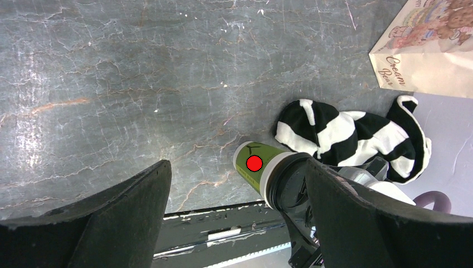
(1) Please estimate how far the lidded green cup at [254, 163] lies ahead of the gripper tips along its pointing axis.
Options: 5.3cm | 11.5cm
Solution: 11.5cm
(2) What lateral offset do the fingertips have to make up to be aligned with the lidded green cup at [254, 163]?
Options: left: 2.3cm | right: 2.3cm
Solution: right: 2.3cm
